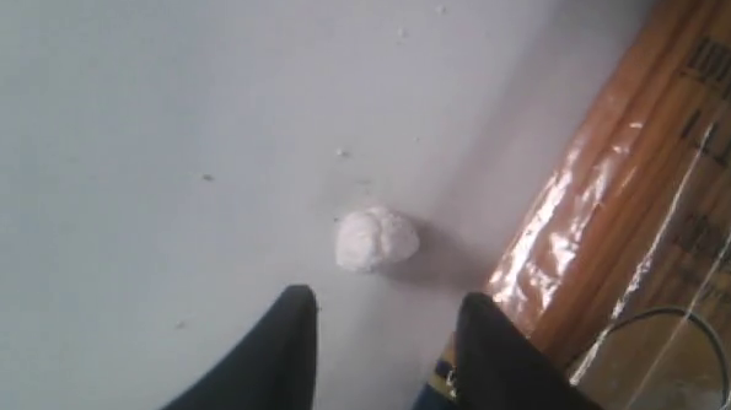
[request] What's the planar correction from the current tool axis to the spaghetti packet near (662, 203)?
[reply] 6.1 cm to the right, then 2.1 cm up
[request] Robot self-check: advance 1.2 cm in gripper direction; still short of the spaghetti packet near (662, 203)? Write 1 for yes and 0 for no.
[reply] 1
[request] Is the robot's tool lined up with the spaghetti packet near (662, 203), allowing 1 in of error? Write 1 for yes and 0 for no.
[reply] 0
